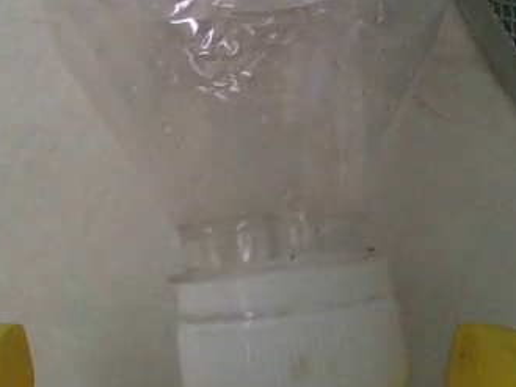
EE-frame delta to the white cap at pixel (292,356) - 6 mm right, then 14 mm up, then 13 mm back.
